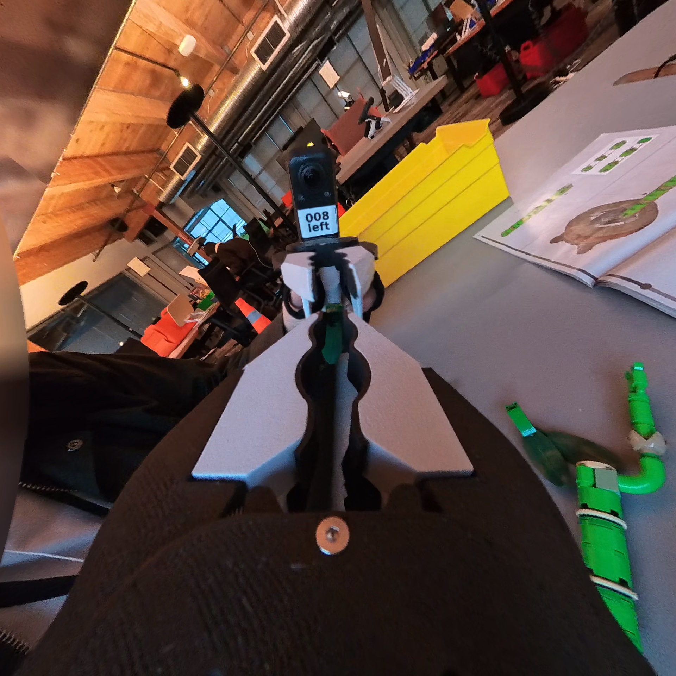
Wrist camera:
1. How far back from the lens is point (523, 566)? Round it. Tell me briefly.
Around 5 centimeters.
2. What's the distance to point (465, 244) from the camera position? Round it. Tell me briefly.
Around 39 centimeters.
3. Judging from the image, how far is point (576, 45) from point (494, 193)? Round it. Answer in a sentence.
It's about 378 centimeters.
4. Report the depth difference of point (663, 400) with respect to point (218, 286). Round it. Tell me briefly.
Estimated -233 centimeters.
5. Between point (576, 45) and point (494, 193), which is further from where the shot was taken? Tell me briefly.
Looks like point (576, 45).
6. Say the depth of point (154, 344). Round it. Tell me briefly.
Somewhere near 270 centimeters.
